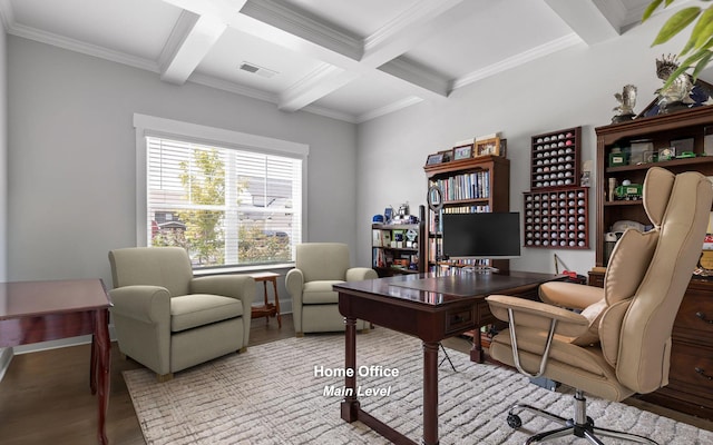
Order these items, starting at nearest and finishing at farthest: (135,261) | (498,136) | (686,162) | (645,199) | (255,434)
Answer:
(645,199) < (255,434) < (686,162) < (135,261) < (498,136)

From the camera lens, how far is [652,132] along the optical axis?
2643mm

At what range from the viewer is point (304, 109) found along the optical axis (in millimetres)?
5004

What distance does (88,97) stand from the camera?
11.5 feet

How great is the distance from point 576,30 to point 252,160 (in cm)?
351

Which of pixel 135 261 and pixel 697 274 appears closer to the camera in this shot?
pixel 697 274

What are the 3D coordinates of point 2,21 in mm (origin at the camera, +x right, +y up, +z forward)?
(-2761, 1570, 2928)

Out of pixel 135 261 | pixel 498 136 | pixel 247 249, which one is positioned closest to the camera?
pixel 135 261

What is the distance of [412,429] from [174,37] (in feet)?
11.7

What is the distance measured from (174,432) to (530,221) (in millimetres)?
3206

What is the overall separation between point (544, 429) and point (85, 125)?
4327 millimetres

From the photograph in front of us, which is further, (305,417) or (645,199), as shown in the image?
(305,417)

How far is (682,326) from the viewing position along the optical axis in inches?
88.8

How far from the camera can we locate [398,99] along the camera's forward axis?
476 cm

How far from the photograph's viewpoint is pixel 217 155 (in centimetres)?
432

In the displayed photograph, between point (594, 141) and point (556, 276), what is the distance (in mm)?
1282

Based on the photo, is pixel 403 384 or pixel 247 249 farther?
pixel 247 249

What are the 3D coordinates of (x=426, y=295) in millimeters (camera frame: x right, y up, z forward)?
(343, -360, 1849)

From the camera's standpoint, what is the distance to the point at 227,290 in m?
3.29

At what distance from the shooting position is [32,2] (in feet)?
9.35

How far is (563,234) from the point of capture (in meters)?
3.27

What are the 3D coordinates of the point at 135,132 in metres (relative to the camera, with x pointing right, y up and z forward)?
(-2.21, 0.90, 3.75)

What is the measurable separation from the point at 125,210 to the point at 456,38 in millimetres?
3525
